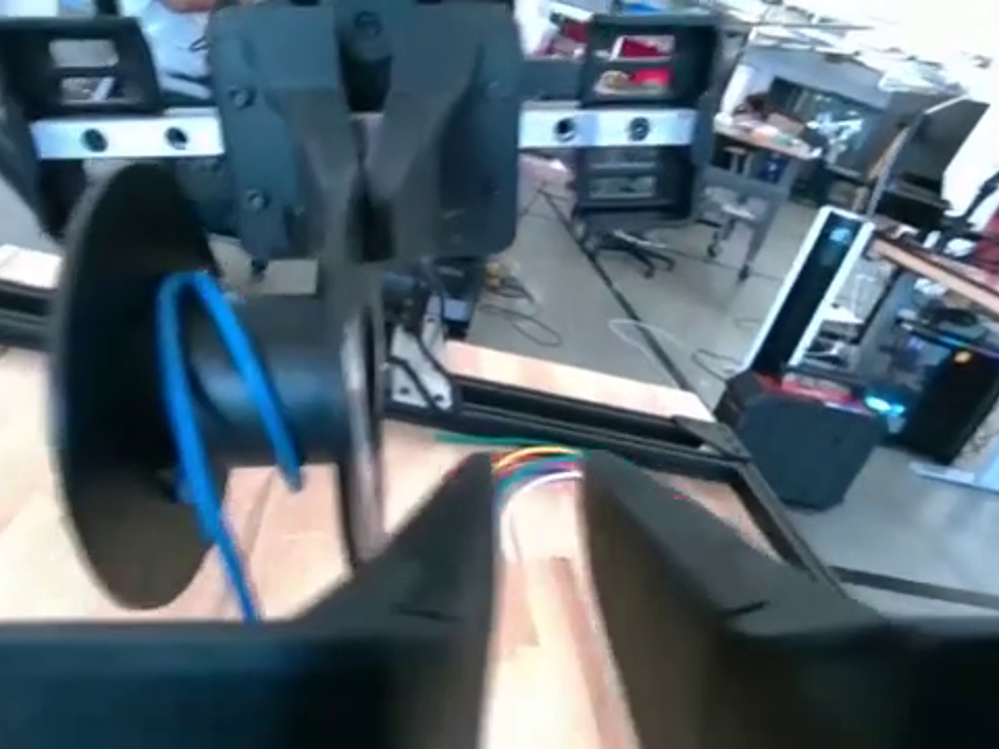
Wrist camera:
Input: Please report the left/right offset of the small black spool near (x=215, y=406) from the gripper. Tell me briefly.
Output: Something like 5.0 cm to the left.
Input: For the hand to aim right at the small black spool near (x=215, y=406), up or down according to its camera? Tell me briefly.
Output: Up, in the camera frame.
